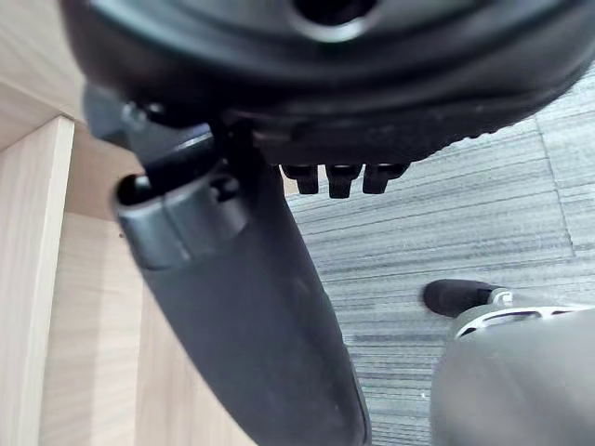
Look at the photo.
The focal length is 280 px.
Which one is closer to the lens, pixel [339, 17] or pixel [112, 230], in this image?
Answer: pixel [339, 17]
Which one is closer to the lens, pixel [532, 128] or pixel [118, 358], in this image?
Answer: pixel [532, 128]
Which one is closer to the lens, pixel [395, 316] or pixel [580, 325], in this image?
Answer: pixel [580, 325]
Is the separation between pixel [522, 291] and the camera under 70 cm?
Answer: yes
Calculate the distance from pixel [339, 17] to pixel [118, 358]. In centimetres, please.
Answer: ~86.7 cm
